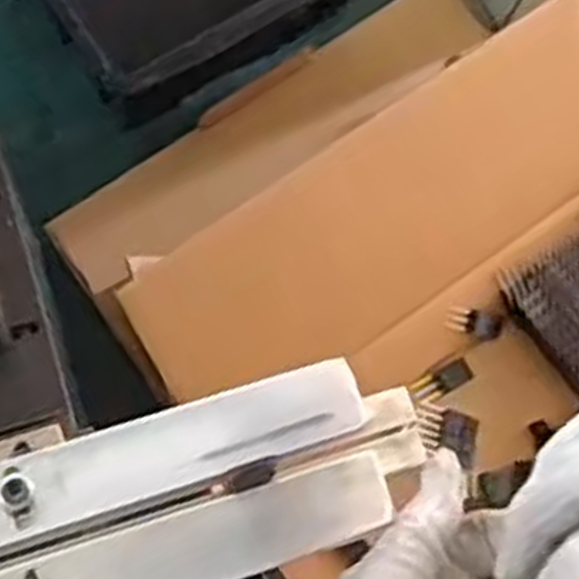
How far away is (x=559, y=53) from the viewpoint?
2.129ft

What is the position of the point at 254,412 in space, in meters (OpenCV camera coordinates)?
(-0.012, 0.040, 0.352)

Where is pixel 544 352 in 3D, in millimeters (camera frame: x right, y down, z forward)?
(160, 38, 688)

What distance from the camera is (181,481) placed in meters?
0.345

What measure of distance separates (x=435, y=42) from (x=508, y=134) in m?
0.106

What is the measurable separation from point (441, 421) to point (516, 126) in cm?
19.0

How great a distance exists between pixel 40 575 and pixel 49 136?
421mm

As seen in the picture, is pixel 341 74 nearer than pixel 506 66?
No

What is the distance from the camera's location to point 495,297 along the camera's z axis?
681mm

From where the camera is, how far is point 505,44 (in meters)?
0.647

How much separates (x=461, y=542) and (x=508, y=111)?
1.057 ft

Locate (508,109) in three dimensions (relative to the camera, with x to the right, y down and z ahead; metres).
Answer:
(0.137, -0.114, 0.659)

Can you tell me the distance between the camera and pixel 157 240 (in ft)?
2.278

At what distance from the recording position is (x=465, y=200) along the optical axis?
669 mm

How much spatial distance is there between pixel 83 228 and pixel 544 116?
0.301 metres

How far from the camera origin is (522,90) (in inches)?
25.85

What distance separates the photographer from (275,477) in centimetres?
34.9

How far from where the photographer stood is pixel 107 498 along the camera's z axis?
13.36 inches

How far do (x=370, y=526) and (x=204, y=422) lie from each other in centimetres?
6.2
